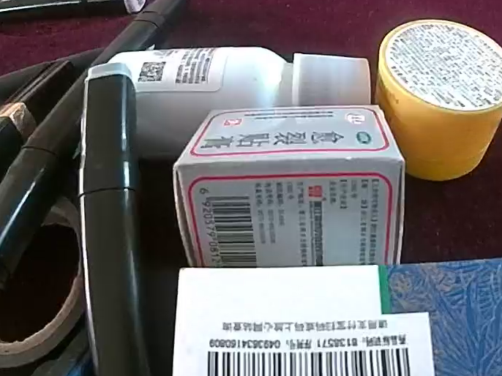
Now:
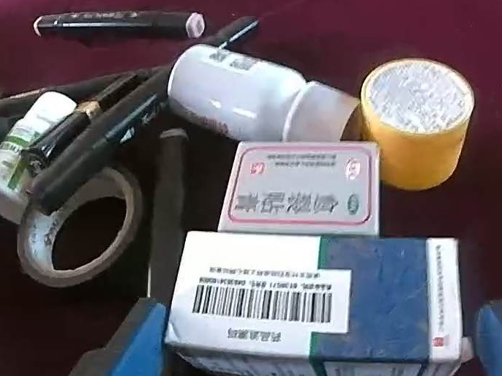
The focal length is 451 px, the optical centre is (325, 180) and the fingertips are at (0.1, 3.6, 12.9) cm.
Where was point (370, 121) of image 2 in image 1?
[398, 99]
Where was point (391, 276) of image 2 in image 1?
[483, 315]
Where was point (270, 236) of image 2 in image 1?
[302, 270]
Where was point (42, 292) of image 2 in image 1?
out of view
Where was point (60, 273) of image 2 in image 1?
[4, 348]
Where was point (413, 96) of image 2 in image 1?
[445, 64]
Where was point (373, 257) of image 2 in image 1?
[455, 290]
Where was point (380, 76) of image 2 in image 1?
[396, 41]
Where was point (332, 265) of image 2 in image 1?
[402, 306]
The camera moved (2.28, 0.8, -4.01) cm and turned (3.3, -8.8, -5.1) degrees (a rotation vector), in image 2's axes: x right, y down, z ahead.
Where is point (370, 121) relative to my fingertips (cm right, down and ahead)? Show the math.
Match in image 1: (398, 99)
Lens distortion: small
Without the rotation = (398, 99) rotated by (-3.3, 8.8, 5.1) degrees = (477, 133)
Shift in x = 477 - 370 = 107 px
Pixels from centre = 477 - 325 = 152 px
Depth = (focal length * move right - pixels from centre * move ahead) / shift = (451 * 2.28 - 152 * (-4.01)) / 107 = (1028.28 - (-609.52)) / 107 = 1637.8 / 107 = 15.3 cm
Right of the camera = (x - centre x) * depth / focal length = (370 - 325) * 15.3 / 451 = 1.5 cm
Down from the camera = (y - centre y) * depth / focal length = (121 - 180) * 15.3 / 451 = -2.0 cm
From the fingertips = (right, down, depth) - fingertips = (1.5, -2.0, 15.3) - (0.1, 3.6, 12.9) = (1.4, -5.6, 2.4) cm
Is that point where the fingertips would close? no
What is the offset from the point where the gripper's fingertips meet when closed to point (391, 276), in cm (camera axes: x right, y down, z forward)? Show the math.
Match in image 1: (483, 315)
Lens distortion: significant, but it mostly cancels in the depth
Without the rotation = (483, 315) rotated by (-3.3, 8.8, 5.1) degrees = (555, 372)
Shift in x = 555 - 391 = 164 px
Pixels from centre = 555 - 325 = 230 px
Depth = (focal length * move right - pixels from centre * move ahead) / shift = (451 * 2.28 - 230 * (-4.01)) / 164 = (1028.28 - (-922.3)) / 164 = 1950.58 / 164 = 11.9 cm
Right of the camera = (x - centre x) * depth / focal length = (391 - 325) * 11.9 / 451 = 1.7 cm
Down from the camera = (y - centre y) * depth / focal length = (276 - 180) * 11.9 / 451 = 2.5 cm
From the fingertips = (right, down, depth) - fingertips = (1.7, 2.5, 11.9) - (0.1, 3.6, 12.9) = (1.6, -1.1, -1.0) cm
Is that point where the fingertips would close? maybe
